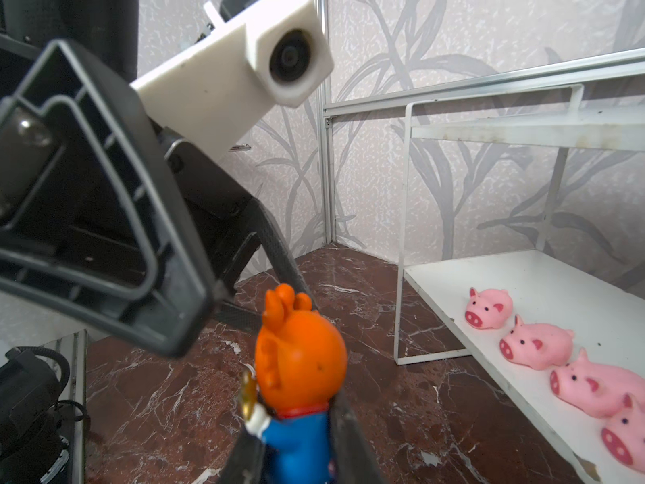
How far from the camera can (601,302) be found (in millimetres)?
309

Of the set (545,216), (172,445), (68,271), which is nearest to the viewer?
(68,271)

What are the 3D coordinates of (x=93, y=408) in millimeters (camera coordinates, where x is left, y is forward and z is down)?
(359, 390, 244)

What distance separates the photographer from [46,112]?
62mm

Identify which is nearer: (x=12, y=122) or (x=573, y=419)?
(x=12, y=122)

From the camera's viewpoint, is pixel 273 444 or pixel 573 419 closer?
pixel 273 444

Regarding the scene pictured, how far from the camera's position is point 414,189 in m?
0.721

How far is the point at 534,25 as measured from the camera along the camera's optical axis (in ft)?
1.587

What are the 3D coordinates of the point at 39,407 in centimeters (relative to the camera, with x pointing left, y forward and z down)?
(31.5, 27.1, 17.3)

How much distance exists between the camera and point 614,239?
1.602ft

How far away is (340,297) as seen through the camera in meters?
0.638

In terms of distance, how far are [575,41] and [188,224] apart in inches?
25.07

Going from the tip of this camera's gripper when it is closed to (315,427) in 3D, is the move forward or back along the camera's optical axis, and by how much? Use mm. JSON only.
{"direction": "back", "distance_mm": 21}

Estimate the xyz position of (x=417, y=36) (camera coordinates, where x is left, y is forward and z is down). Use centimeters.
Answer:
(-20.2, 61.7, -41.7)

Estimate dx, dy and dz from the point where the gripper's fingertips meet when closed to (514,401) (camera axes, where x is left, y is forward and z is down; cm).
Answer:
(-15.4, 12.7, 6.1)

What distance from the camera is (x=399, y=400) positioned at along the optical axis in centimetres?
39.8

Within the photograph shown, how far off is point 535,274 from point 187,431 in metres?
0.493

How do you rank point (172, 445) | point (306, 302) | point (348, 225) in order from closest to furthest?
point (306, 302), point (172, 445), point (348, 225)

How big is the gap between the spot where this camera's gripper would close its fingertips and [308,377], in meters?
0.028

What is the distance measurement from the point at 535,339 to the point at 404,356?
269 mm

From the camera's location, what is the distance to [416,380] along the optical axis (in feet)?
1.405

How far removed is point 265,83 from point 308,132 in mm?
768

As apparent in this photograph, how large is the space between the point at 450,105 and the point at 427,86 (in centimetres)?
6.9

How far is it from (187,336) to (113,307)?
0.066 feet

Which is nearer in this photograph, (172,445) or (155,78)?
(155,78)

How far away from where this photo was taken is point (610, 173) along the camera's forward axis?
47.1 centimetres

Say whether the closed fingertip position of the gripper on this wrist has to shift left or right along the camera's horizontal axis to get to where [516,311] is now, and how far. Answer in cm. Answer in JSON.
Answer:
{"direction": "right", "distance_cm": 20.8}
